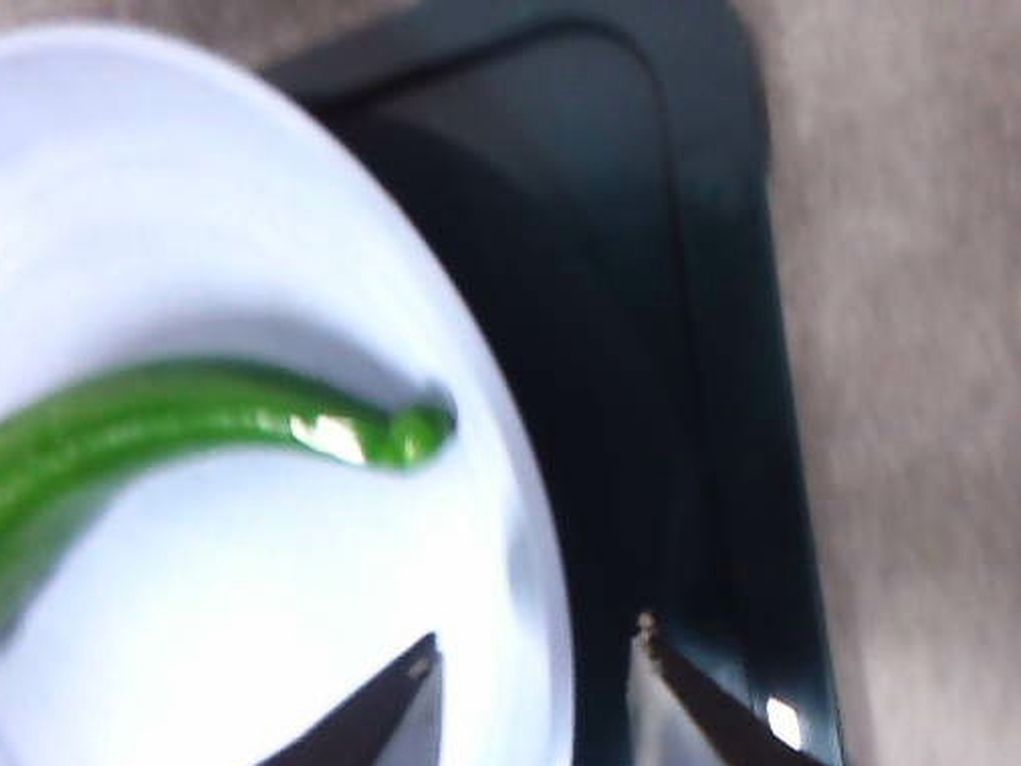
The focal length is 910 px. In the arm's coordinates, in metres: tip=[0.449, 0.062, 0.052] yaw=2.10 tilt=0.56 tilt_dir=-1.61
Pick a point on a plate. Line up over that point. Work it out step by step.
Plate: at (182, 668)
Spot straight below the gripper: (546, 698)
Offset right in the image: about -0.095 m
Offset up in the image: about -0.016 m, ignoring height (the point only appears above the landing spot because of the viewpoint)
Image right, in the arm's axes = (cos(yaw), sin(yaw)) = (cos(2.10), sin(2.10)) = (-0.505, 0.863)
Image up, in the arm's axes = (-sin(yaw), cos(yaw)) = (-0.863, -0.505)
Move = offset right * image right + offset up * image up = -0.095 * (-0.505, 0.863) + (-0.016) * (-0.863, -0.505) = (0.062, -0.074) m
Goal = tip + move = (0.449, 0.062) + (0.062, -0.074) = (0.511, -0.012) m
Distance to move = sqrt(0.062^2 + (-0.074)^2) = 0.097 m
Lined up already (within 0.02 m)? 0.097 >= 0.02, so no
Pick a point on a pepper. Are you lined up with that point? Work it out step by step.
Pepper: at (122, 454)
Spot straight below the gripper: (546, 698)
Offset right in the image: about -0.082 m
Offset up in the image: about 0.030 m
Image right, in the arm's axes = (cos(yaw), sin(yaw)) = (cos(2.10), sin(2.10)) = (-0.505, 0.863)
Image up, in the arm's axes = (-sin(yaw), cos(yaw)) = (-0.863, -0.505)
Move = offset right * image right + offset up * image up = -0.082 * (-0.505, 0.863) + 0.030 * (-0.863, -0.505) = (0.016, -0.086) m
Goal = tip + move = (0.449, 0.062) + (0.016, -0.086) = (0.465, -0.024) m
Distance to move = sqrt(0.016^2 + (-0.086)^2) = 0.087 m
Lined up (within 0.02 m)? 0.087 >= 0.02, so no
